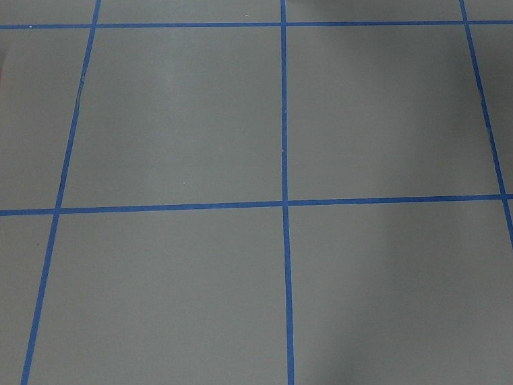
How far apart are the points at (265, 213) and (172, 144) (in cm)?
22.3
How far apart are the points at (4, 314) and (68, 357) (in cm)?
12.6
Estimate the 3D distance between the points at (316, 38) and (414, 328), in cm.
59.5
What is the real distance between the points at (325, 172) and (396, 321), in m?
0.28
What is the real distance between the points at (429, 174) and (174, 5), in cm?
64.7
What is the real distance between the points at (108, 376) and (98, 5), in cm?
72.8
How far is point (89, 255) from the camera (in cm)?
78.2
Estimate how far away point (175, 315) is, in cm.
75.1
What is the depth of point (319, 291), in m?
0.77
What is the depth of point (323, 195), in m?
0.84
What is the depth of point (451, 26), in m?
1.02
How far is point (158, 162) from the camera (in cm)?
85.3
